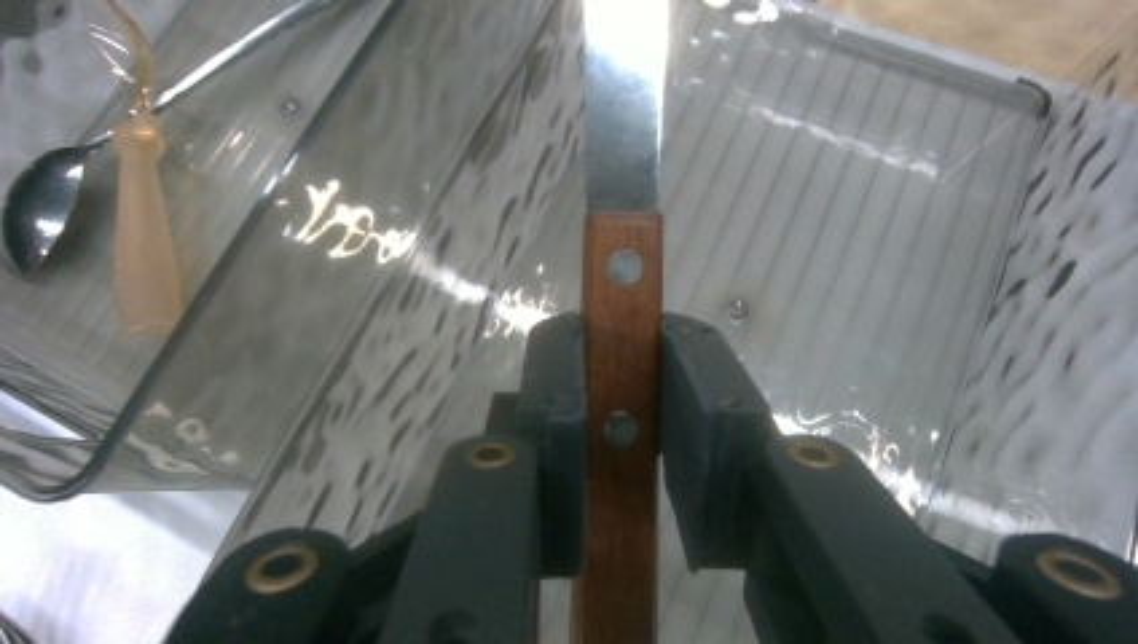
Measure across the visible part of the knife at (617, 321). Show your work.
True span ≈ 1.1 cm
Opposite edges: (587, 321), (660, 322)
Span in the image = √((660 − 587)² + (322 − 321)²) = 73 px
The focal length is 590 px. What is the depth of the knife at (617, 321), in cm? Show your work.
Depth = focal length × true span ÷ span in the image = 590 × 1.1 ÷ 73 = 8.9 cm
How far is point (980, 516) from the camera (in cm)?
15.1
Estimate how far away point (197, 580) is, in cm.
18.5
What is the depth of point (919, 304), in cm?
19.4
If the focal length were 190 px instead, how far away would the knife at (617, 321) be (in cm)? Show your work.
Depth = focal length × true span ÷ span in the image = 190 × 1.1 ÷ 73 = 2.9 cm
